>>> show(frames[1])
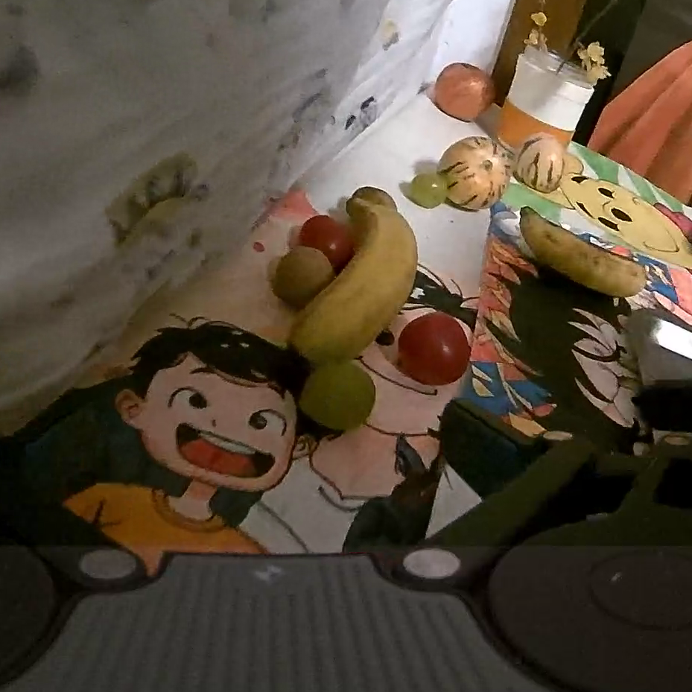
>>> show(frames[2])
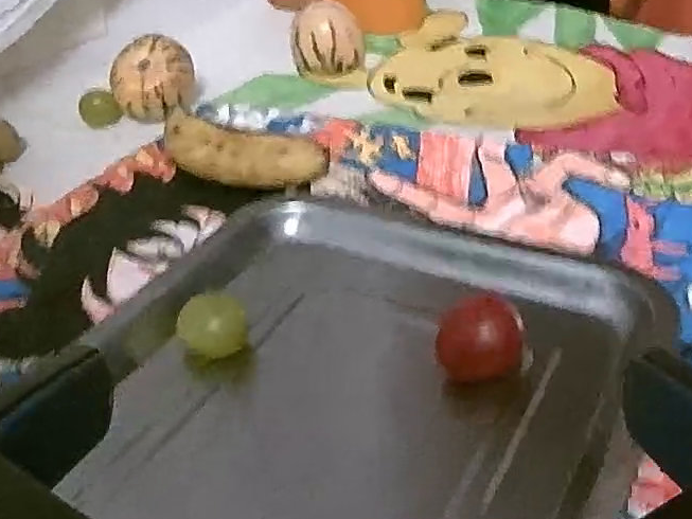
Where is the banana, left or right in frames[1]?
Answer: Right
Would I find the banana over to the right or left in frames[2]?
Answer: Left
